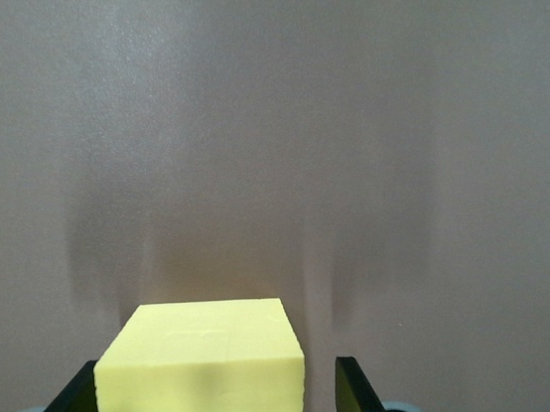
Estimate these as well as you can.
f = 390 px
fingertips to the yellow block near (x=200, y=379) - 53 mm
